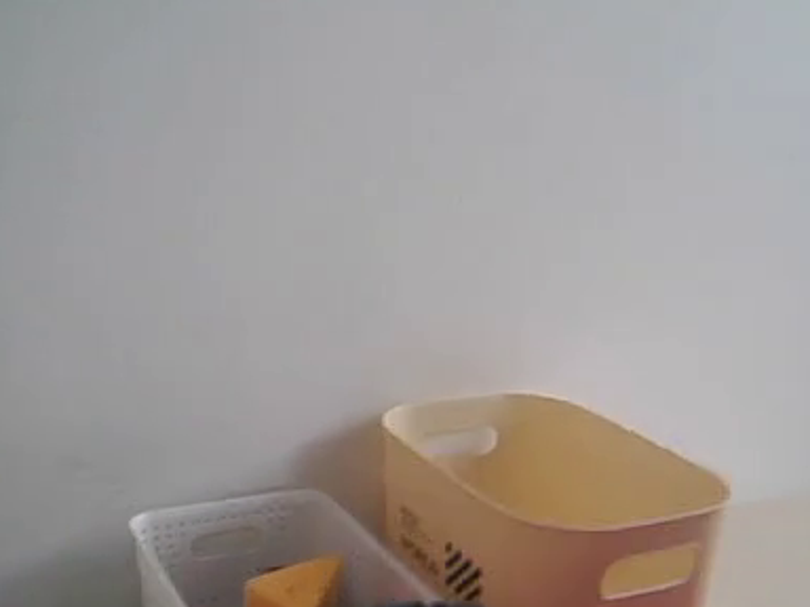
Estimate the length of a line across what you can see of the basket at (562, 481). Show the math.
Actual span ≈ 22.9 cm
Edge pixels: (387, 519), (702, 590)
Span in pixels = √((702 − 387)² + (590 − 519)²) = 323 px
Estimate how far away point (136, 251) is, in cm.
67.2
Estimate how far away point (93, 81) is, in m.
0.627
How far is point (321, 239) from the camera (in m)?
0.730
